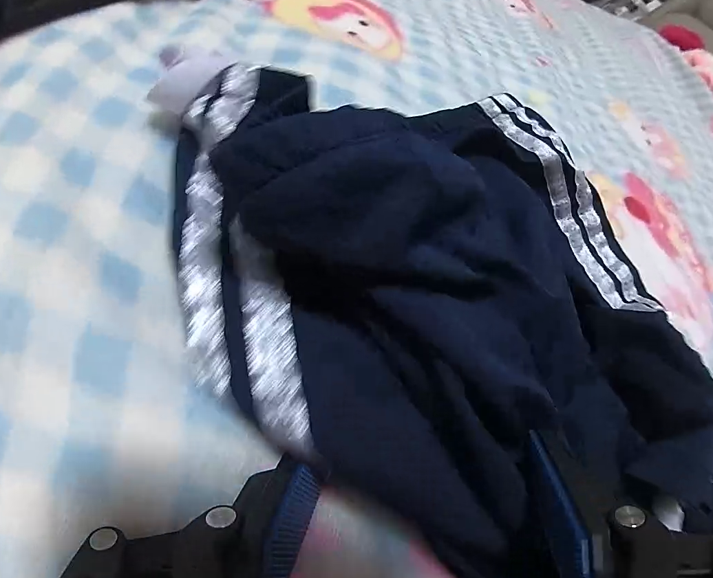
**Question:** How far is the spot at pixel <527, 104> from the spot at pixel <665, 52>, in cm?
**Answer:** approximately 76.4 cm

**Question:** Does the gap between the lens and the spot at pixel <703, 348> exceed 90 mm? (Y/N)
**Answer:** Y

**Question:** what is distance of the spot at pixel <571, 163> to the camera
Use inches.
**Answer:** approximately 7.4 in

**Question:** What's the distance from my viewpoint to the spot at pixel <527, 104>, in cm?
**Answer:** approximately 31.2 cm

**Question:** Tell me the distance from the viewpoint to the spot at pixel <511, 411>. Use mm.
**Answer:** approximately 98 mm

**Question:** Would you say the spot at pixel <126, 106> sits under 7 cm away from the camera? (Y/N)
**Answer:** N

